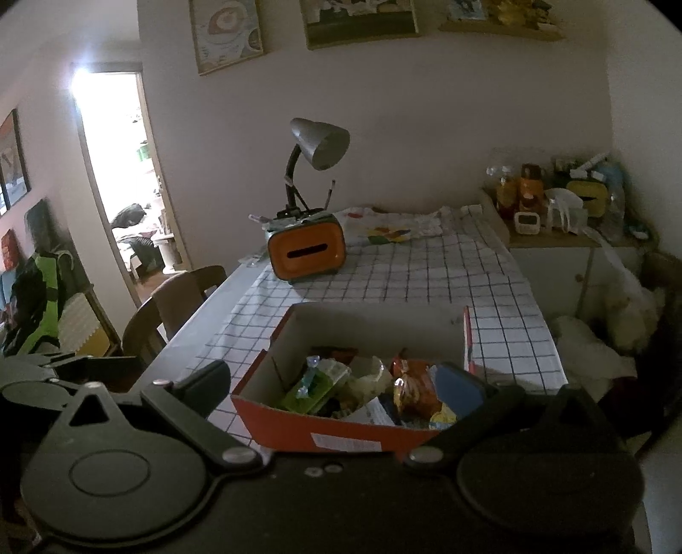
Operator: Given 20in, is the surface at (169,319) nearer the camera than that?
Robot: No
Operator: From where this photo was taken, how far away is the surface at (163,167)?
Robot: 47.6in
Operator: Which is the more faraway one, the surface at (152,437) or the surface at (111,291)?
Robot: The surface at (111,291)
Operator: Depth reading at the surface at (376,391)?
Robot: 16.3in
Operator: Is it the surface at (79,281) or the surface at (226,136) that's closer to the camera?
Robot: The surface at (226,136)
